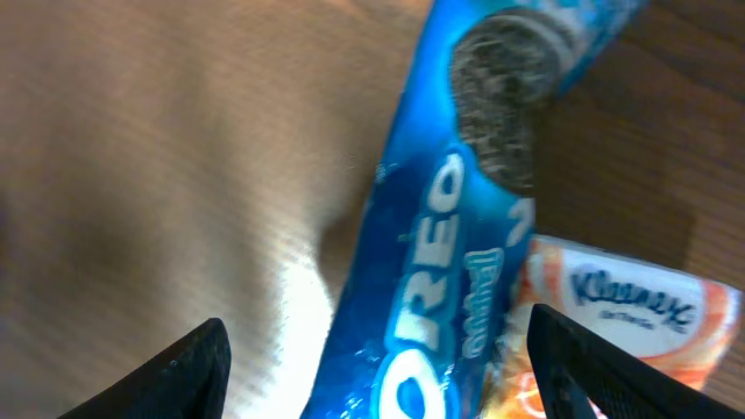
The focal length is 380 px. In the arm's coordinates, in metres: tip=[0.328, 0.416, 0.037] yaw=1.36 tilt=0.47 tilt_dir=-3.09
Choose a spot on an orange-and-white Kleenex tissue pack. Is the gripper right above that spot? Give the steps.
Orange-and-white Kleenex tissue pack: pixel (616, 314)
Spot straight below the gripper: (374, 331)
Offset right in the picture ~ 0.065 m
Offset up in the picture ~ 0.007 m
Picture right, in the arm's axes = (cos(yaw), sin(yaw)) = (cos(1.36), sin(1.36)) = (0.209, 0.978)
Picture up, in the arm's axes = (-sin(yaw), cos(yaw)) = (-0.978, 0.209)
Move = offset right * picture right + offset up * picture up = 0.065 * (0.209, 0.978) + 0.007 * (-0.978, 0.209) = (0.007, 0.065) m
Target = tip + move = (0.328, 0.416) + (0.007, 0.065) = (0.335, 0.481) m
Distance to move = sqrt(0.007**2 + 0.065**2) = 0.065 m
Lined up (within 0.02 m)? 0.065 >= 0.02, so no
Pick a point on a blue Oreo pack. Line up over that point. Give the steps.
Blue Oreo pack: pixel (453, 268)
Spot straight below the gripper: (374, 331)
Offset right in the picture ~ 0.022 m
Offset up in the picture ~ 0.019 m
Picture right, in the arm's axes = (cos(yaw), sin(yaw)) = (cos(1.36), sin(1.36)) = (0.209, 0.978)
Picture up, in the arm's axes = (-sin(yaw), cos(yaw)) = (-0.978, 0.209)
Move = offset right * picture right + offset up * picture up = 0.022 * (0.209, 0.978) + 0.019 * (-0.978, 0.209) = (-0.014, 0.025) m
Target = tip + move = (0.328, 0.416) + (-0.014, 0.025) = (0.314, 0.441) m
Distance to move = sqrt((-0.014)**2 + 0.025**2) = 0.029 m
Already lined up (within 0.02 m)? 0.029 >= 0.02, so no
